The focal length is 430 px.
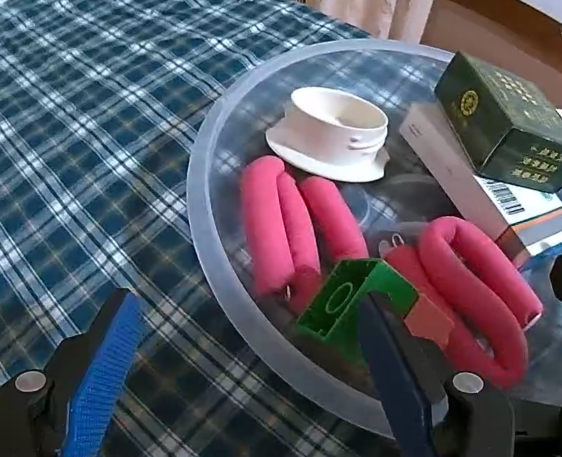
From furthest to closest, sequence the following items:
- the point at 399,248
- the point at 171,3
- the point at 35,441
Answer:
the point at 171,3
the point at 399,248
the point at 35,441

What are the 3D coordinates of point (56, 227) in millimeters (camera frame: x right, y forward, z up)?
(-107, 187, -2)

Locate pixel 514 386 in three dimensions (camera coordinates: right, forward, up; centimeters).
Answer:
(10.5, 16.4, -7.3)

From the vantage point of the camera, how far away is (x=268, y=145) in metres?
0.22

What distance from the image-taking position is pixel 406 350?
0.305ft

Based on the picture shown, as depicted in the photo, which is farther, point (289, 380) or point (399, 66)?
point (399, 66)

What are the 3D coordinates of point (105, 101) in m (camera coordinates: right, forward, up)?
(-0.106, 0.237, 0.076)

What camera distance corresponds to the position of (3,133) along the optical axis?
216 mm

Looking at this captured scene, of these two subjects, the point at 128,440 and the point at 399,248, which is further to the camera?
the point at 399,248

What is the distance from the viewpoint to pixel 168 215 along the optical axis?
198 millimetres

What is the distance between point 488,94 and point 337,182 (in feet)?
0.29

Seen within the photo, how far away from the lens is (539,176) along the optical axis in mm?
189

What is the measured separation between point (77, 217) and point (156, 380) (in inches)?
3.50

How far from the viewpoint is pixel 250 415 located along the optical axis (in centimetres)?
15.2

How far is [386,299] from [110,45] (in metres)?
0.27

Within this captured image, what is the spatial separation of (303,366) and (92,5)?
33.6 cm

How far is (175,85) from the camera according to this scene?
0.818ft

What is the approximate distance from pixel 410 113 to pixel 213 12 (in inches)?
7.39

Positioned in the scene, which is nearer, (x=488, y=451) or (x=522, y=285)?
(x=488, y=451)

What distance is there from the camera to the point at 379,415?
126 millimetres

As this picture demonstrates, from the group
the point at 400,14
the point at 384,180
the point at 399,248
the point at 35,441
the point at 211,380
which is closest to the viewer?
the point at 35,441

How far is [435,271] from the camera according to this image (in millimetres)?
169

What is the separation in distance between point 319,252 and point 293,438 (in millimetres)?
79
